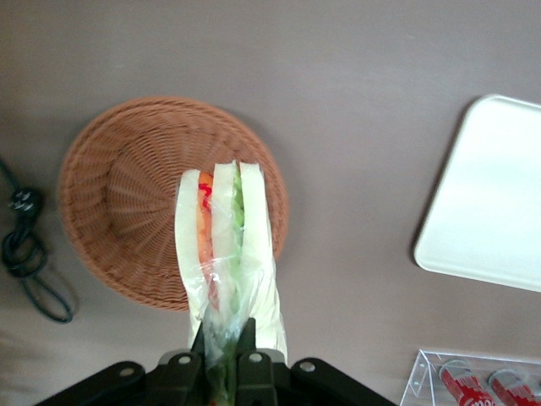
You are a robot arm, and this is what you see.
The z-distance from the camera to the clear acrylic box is 59 centimeters.
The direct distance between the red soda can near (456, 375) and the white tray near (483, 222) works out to 28 centimeters.
